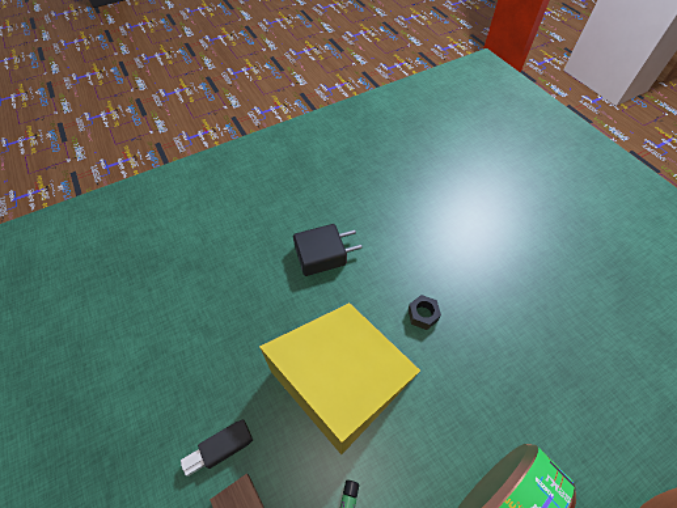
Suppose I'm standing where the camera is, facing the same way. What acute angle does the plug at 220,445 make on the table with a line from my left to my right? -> around 31 degrees
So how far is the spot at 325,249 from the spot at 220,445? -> around 18.6cm
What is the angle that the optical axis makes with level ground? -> around 58 degrees
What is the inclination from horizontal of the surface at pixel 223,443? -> around 0 degrees
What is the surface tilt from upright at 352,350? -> around 56 degrees
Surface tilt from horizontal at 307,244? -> around 0 degrees
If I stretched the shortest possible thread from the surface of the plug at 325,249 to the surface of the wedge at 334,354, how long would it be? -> around 3.9cm
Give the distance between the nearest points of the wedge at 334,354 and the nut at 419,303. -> around 2.6cm
